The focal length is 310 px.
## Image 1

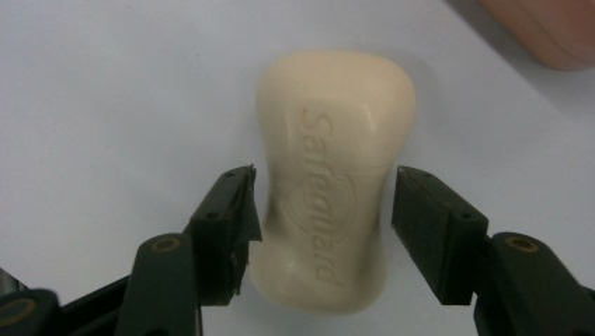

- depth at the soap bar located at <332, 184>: 7.9 centimetres.
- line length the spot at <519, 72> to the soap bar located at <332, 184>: 8.6 centimetres.
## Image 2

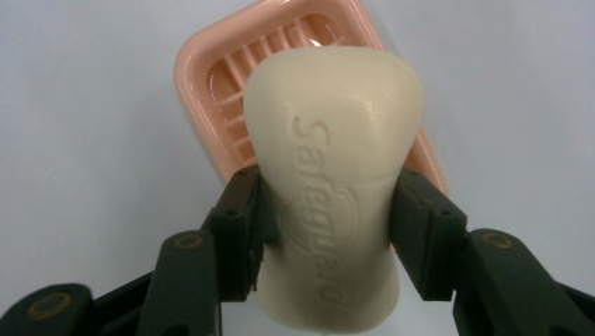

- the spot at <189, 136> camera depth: 15.6 centimetres.
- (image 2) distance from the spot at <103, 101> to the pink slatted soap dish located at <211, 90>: 5.9 centimetres.
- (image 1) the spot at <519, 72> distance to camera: 10.8 centimetres.
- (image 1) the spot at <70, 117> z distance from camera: 12.7 centimetres.
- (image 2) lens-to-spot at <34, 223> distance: 15.4 centimetres.
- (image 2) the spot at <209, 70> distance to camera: 13.4 centimetres.
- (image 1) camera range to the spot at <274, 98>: 7.9 centimetres.
